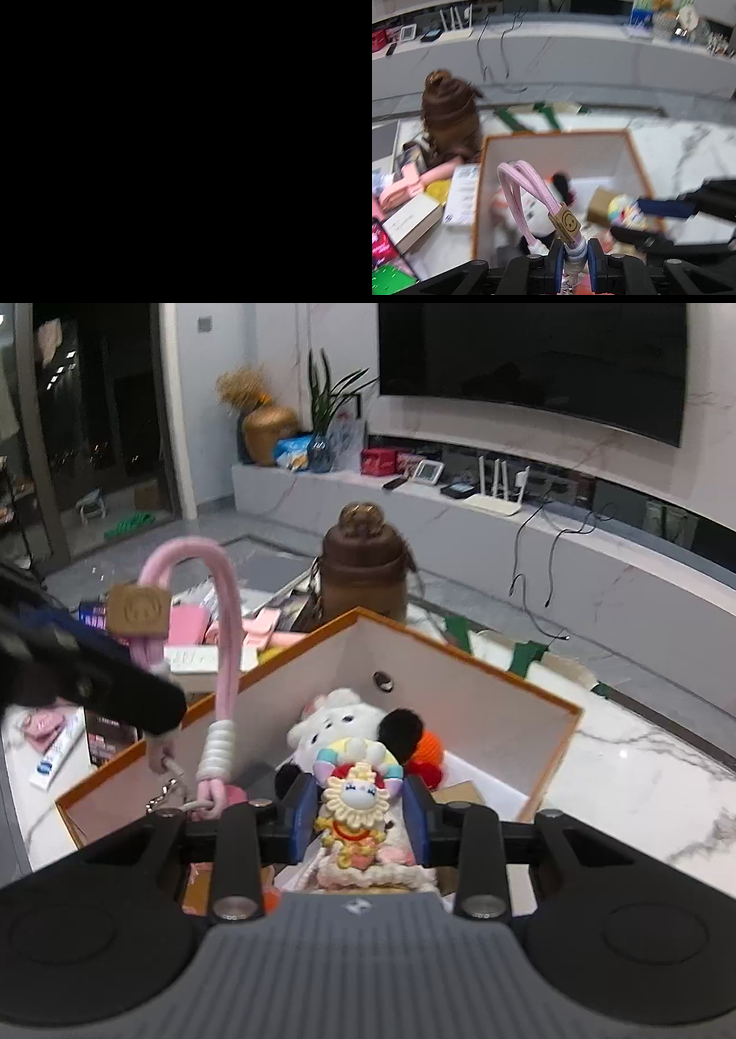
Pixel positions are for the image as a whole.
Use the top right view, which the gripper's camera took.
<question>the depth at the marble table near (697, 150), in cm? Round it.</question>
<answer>Approximately 53 cm.</answer>
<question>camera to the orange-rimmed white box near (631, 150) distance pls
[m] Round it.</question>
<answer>Approximately 0.37 m.</answer>
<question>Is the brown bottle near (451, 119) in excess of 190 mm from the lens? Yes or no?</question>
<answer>Yes.</answer>
